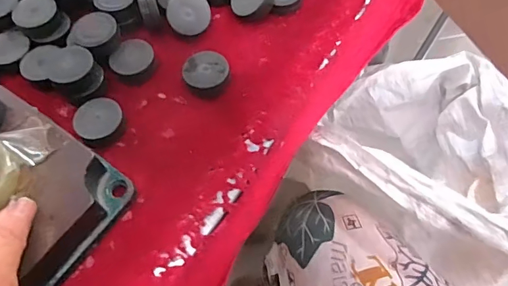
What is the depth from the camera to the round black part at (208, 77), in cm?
32.5
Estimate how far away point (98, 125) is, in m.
0.306
